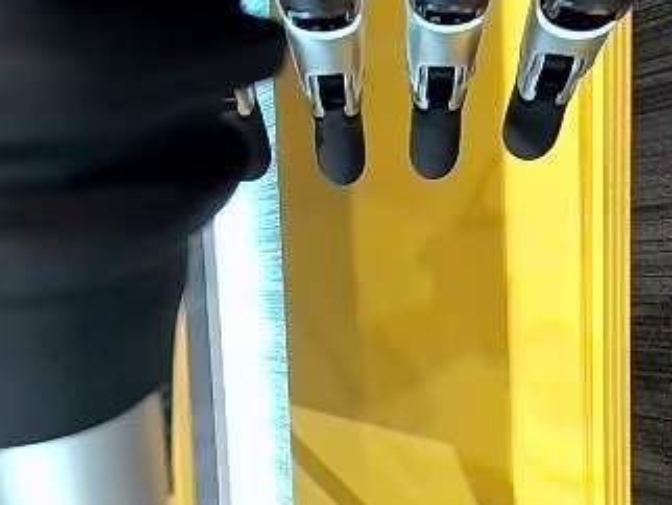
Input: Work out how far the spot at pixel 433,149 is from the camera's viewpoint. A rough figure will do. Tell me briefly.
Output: The spot at pixel 433,149 sits about 0.19 m away.
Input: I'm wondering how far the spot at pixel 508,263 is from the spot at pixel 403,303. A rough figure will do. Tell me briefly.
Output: 0.13 m
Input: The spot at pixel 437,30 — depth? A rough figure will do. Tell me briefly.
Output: 0.15 m, roughly.
